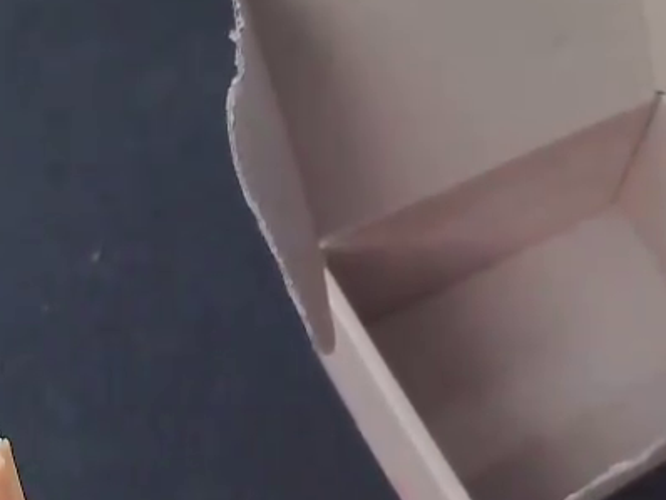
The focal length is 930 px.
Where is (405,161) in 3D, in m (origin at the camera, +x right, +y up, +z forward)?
(0.027, 0.033, 0.338)

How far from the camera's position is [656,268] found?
43.1cm

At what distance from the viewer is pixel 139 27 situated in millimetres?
519

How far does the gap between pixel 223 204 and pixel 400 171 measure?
141mm

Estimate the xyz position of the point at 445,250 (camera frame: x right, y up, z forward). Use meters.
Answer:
(0.048, 0.000, 0.394)

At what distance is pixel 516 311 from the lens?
421 mm

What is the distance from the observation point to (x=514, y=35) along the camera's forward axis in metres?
0.330

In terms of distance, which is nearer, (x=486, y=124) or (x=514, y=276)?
(x=486, y=124)

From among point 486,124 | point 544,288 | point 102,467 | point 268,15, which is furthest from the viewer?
point 544,288

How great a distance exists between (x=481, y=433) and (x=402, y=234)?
0.321ft

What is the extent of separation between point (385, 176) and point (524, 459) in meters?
0.142

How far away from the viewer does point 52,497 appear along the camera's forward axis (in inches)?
15.05

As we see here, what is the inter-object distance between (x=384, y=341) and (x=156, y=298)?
10.9cm

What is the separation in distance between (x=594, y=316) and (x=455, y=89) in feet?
0.483

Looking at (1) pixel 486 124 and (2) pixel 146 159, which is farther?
(2) pixel 146 159

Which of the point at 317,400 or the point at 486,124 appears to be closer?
the point at 486,124

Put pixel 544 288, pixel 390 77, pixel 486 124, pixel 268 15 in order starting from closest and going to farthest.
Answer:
pixel 268 15 → pixel 390 77 → pixel 486 124 → pixel 544 288

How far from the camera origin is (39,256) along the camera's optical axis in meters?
0.443

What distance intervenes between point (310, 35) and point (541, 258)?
0.617 ft

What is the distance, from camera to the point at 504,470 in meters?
0.384

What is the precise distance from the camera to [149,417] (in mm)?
401

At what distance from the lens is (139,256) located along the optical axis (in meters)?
0.442

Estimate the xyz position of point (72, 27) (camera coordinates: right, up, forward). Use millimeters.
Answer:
(-158, 136, 522)
